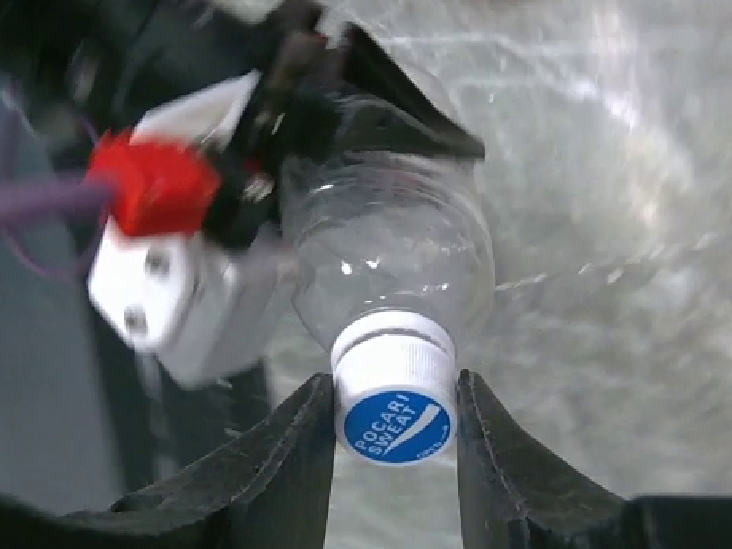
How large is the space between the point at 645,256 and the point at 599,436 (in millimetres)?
117

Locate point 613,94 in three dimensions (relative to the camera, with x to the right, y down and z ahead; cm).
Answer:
(15.6, -11.3, 38.9)

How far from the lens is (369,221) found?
0.186m

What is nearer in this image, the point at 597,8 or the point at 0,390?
the point at 597,8

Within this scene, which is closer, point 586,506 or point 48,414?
point 586,506

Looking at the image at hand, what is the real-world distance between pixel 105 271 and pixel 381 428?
0.084 meters

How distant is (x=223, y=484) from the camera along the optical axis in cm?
8.2

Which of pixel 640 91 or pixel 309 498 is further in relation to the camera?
pixel 640 91

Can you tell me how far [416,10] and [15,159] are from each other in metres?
0.369

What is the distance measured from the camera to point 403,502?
16.78 inches

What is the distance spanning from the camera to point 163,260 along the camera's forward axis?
0.500ft

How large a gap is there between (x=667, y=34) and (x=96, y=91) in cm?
33.6

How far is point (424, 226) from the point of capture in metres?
0.187

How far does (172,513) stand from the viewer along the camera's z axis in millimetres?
69

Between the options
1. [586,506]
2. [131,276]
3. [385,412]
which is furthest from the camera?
[131,276]

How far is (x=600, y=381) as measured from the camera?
383 millimetres

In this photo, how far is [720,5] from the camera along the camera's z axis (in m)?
0.369

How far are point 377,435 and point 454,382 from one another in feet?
0.069

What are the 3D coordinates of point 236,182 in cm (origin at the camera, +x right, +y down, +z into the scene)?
(-2.8, -2.0, 14.1)

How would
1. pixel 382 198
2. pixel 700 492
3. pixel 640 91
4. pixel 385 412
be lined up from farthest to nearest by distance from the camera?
pixel 640 91 > pixel 700 492 > pixel 382 198 > pixel 385 412

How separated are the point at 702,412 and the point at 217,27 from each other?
0.337 m

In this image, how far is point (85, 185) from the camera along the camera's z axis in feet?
0.402

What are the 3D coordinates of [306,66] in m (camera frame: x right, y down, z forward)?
(-0.017, -0.062, 0.191)
